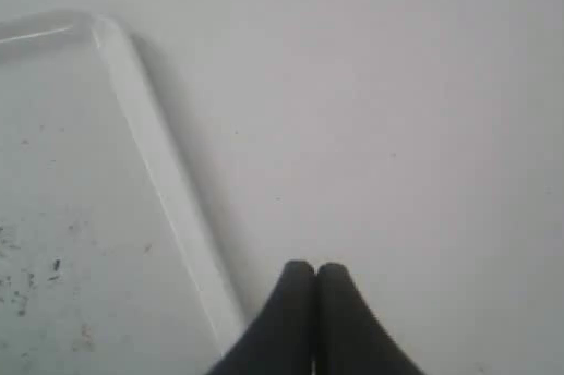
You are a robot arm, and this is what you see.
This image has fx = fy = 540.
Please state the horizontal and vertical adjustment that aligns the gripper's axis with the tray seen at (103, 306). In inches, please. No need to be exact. Left by 4in and down by 4in
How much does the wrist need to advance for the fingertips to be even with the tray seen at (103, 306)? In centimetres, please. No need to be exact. 14cm
